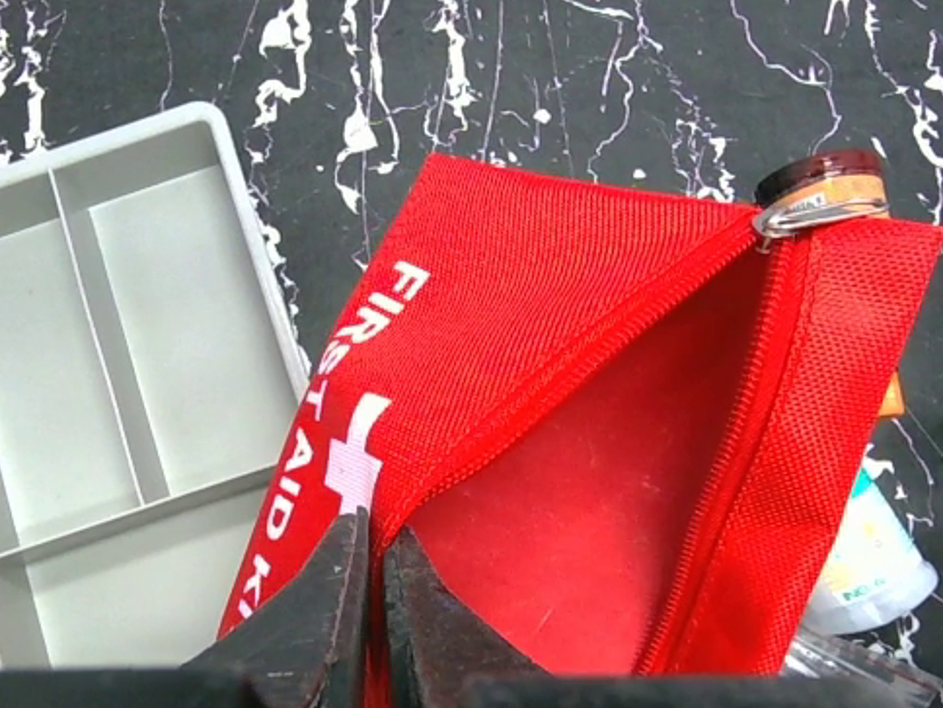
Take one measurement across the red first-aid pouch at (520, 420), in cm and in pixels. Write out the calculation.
Actual size: about 11.4 cm
Edges: (308, 391), (856, 468)
Size in pixels = sqrt((856 - 308)^2 + (468 - 391)^2) = 553 px
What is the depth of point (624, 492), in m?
0.181
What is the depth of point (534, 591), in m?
0.187
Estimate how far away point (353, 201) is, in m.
0.327
